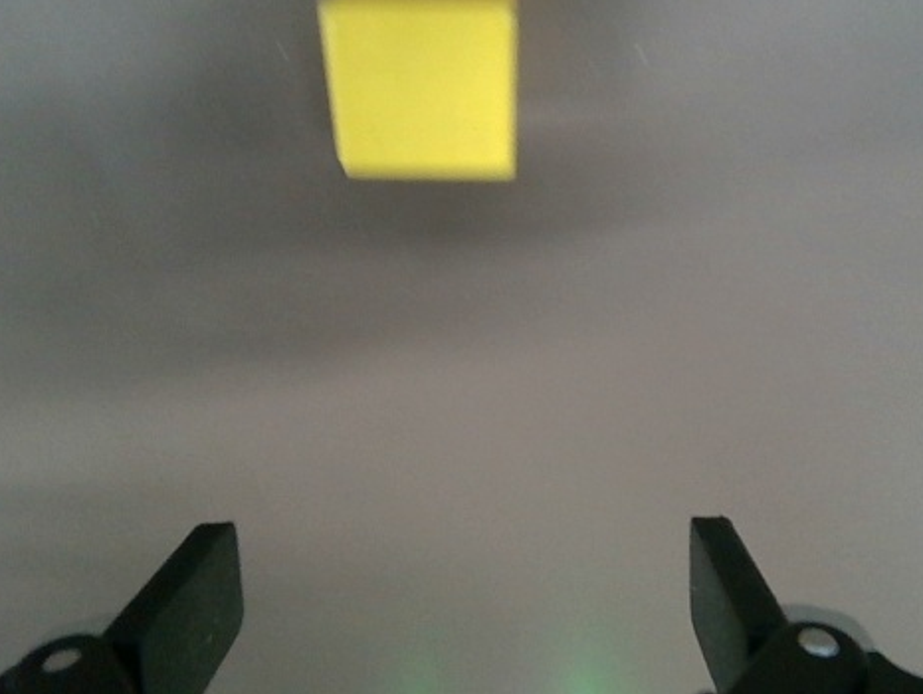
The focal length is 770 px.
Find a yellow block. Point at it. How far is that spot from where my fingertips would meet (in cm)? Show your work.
Where the fingertips would meet: pixel (465, 532), depth: about 16.4 cm
Yellow block: pixel (416, 26), depth: about 20.6 cm
Ahead = object depth - fingertip depth = 20.6 - 16.4 = 4.2 cm
Right of the fingertips: about -1.6 cm
Down from the fingertips: about -12.1 cm
Total distance = sqrt(ahead^2 + right^2 + down^2) = sqrt(4.2^2 + (-1.6)^2 + (-12.1)^2) = 12.9 cm
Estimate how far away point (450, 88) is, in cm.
21.5
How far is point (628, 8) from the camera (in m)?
0.249
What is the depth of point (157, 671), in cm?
11.5
